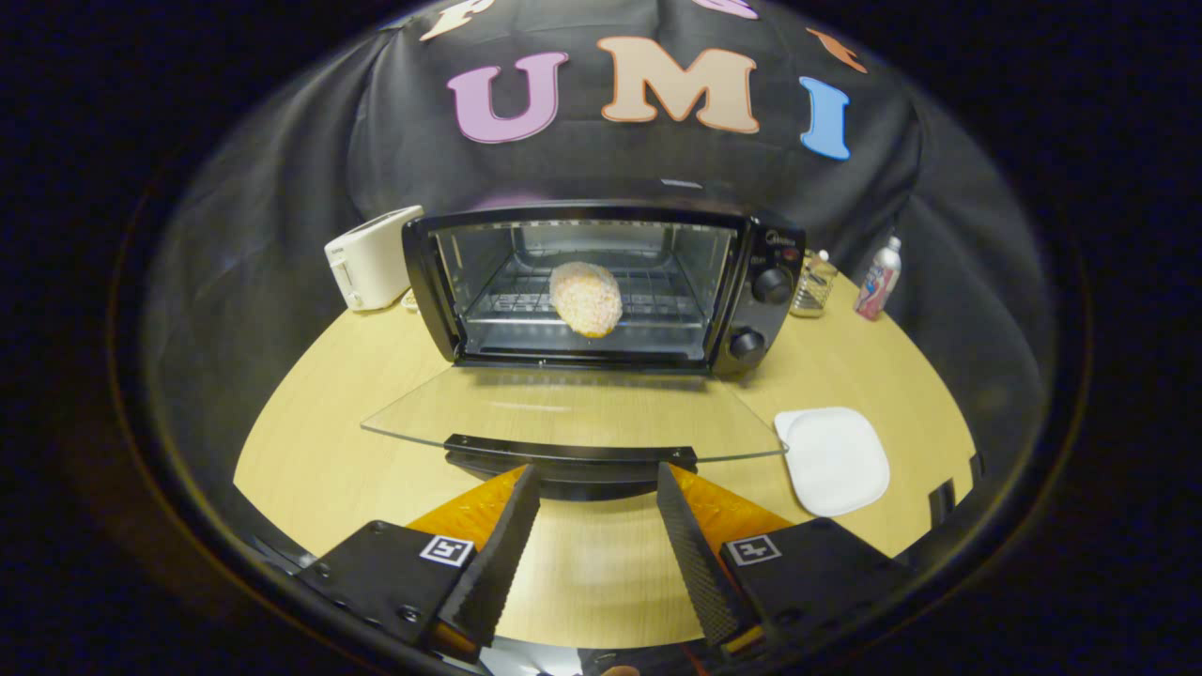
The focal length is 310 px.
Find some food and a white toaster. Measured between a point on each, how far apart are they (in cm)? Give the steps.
Food: at (586, 299), depth ~ 24.2 cm
White toaster: at (371, 258), depth ~ 36.3 cm
Difference in the image plane ~ 38.2 cm
Depth difference = 36.3 - 24.2 = 12.1 cm
Distance = sqrt(difference in the image plane**2 + depth difference**2) = sqrt(38.2**2 + 12.1**2) = 40.1 cm
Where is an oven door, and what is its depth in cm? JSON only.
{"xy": [573, 413], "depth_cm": 28.6}
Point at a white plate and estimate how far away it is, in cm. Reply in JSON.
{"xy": [834, 460], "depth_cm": 22.2}
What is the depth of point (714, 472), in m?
0.23
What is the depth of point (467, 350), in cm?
29.7
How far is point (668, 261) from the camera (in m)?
0.44
